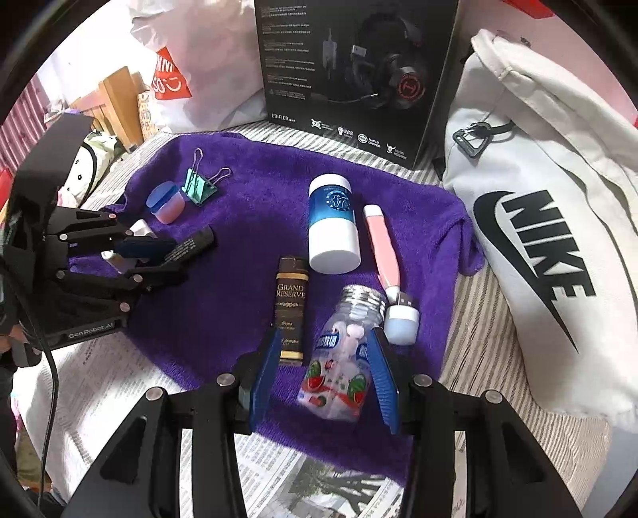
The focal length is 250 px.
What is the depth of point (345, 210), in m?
0.17
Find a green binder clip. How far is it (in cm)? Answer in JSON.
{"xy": [197, 187], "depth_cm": 21.4}
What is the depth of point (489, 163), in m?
0.16
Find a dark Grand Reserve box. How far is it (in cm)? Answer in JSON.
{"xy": [290, 311], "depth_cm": 16.2}
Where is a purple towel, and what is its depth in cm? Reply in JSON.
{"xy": [239, 223], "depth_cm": 20.9}
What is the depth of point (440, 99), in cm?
17.3
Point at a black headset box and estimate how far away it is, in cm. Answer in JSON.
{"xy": [359, 68], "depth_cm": 17.8}
